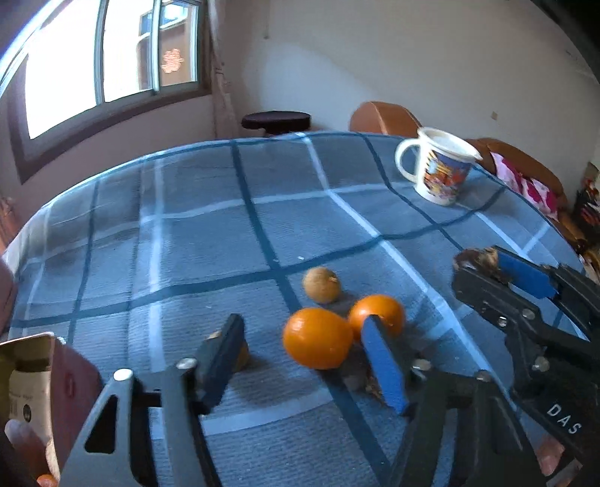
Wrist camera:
Is the checked cloth near (210, 232) more distant from the camera than 90 mm?
Yes
Give me the depth of the spot at pixel (458, 383). Answer in mm.
Approx. 61 mm
Let me know the depth of the spot at pixel (264, 180). Answer in mm.
Approx. 268 mm
Measure the straight-line distance from the spot at pixel (404, 369) to the checked cloth near (210, 232). Answer in mm.
Approx. 198 mm
Is the spot at pixel (404, 369) further back in the scene than the spot at pixel (360, 387)?
No
Let me know the depth of the spot at pixel (238, 114). Answer in mm.
Approx. 2077 mm
Checking: how far is the spot at pixel (466, 278) from my camera right now? Answer in mm.
Approx. 94 mm
Let me know the depth of the spot at pixel (399, 216). Answer in mm.
Approx. 259 mm
